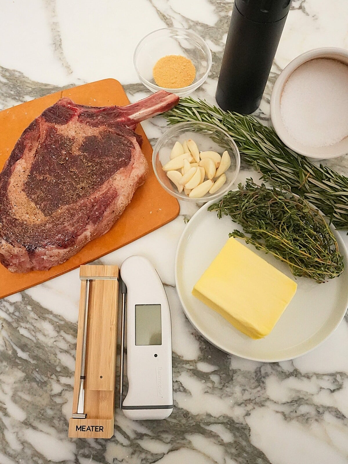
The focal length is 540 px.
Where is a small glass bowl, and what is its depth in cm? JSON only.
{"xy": [204, 144], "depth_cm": 54.8}
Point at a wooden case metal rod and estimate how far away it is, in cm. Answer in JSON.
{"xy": [95, 354], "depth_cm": 48.1}
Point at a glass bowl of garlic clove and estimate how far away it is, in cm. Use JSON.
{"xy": [196, 162], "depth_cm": 52.8}
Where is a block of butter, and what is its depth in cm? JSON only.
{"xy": [245, 289], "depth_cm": 47.7}
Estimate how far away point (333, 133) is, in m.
0.500
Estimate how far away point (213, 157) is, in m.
0.528
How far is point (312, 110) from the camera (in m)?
0.503
